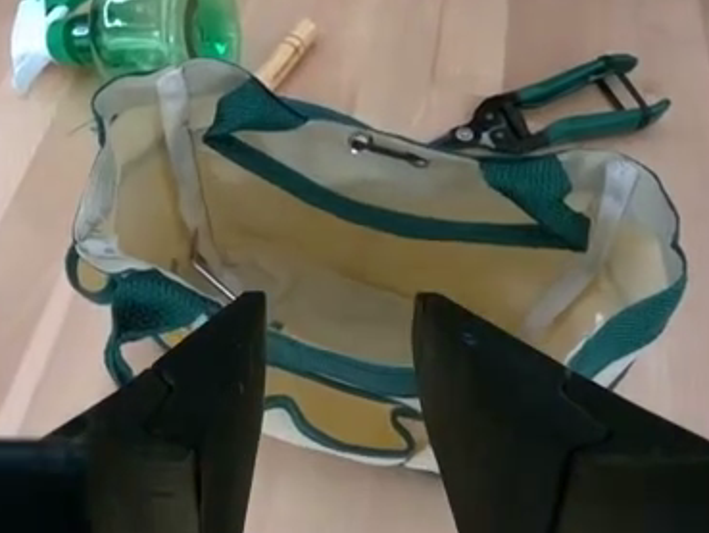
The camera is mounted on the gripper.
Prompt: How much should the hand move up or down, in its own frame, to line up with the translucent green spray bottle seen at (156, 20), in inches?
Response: In the end effector's frame, the vertical correction needed to align with the translucent green spray bottle seen at (156, 20) is 1.4 inches up.

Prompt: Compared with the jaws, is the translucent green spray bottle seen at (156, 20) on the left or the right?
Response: From the hand's current position, the translucent green spray bottle seen at (156, 20) is to the left.

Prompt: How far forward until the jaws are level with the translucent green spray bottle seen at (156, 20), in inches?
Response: The approach depth from the fingertips to the translucent green spray bottle seen at (156, 20) is about 10.3 inches.

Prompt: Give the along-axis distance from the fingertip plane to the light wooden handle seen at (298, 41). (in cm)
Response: Measured along the approach axis, the fingertips are short of the light wooden handle seen at (298, 41) by 33.9 centimeters.

